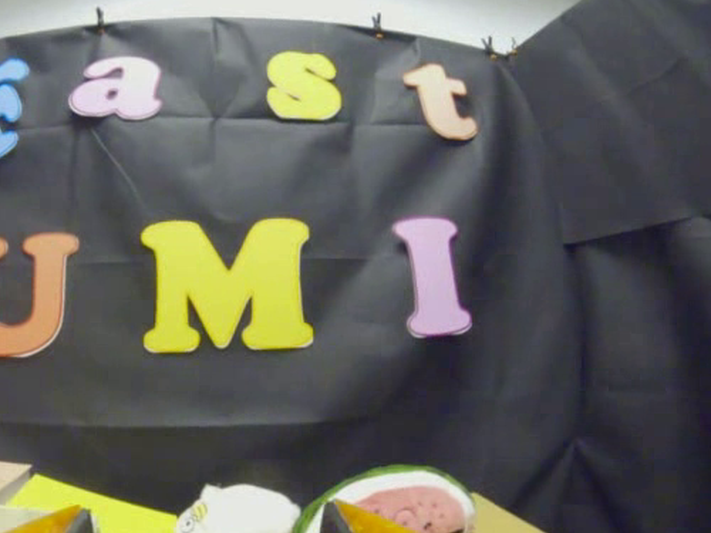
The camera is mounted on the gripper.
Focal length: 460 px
What depth would a depth sensor at the camera report for the point at (231, 164)? I need it in millimeters. Digits only.
940

Which has the larger depth value, the point at (148, 512) or the point at (526, 175)?
point at (526, 175)

Depth to the point at (553, 481), please. I need it in millimeters. Digits only.
1015

Depth estimate for the point at (461, 175), please. I need it in millimeters. Digits only.
1106

I need to know if the point at (242, 449) is closer than 2000 mm to the camera.
Yes.

If you stretched a string from the point at (460, 250) straight to the point at (242, 449), how long would it be? I need it in millimeters. Digits only.
689

